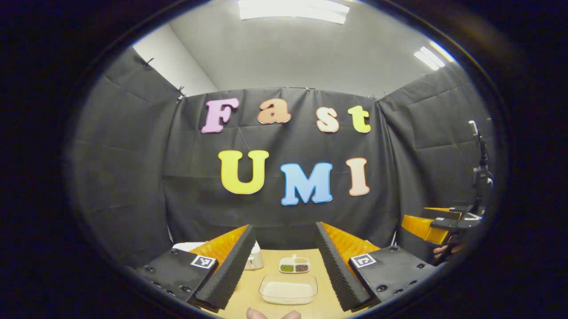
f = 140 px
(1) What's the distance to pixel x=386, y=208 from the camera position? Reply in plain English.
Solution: The camera is 74.3 centimeters from pixel x=386, y=208.
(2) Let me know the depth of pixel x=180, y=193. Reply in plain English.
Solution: Somewhere near 84.2 centimeters.
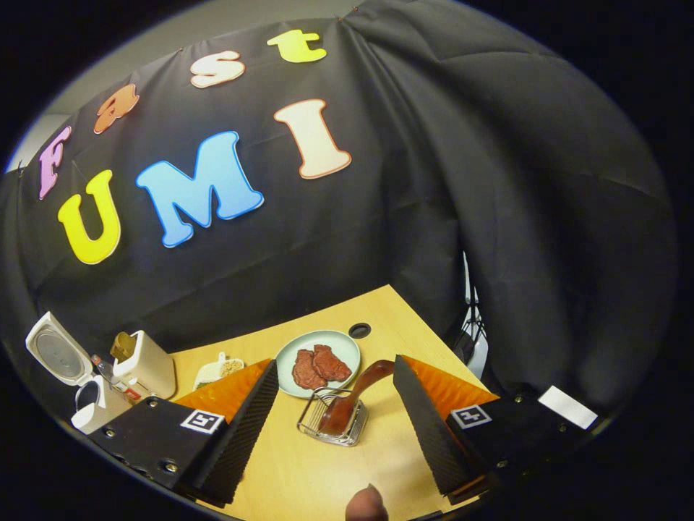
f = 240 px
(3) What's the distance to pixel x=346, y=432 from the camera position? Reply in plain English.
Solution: The camera is 23.7 centimeters from pixel x=346, y=432.
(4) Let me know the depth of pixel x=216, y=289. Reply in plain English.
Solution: Somewhere near 65.7 centimeters.
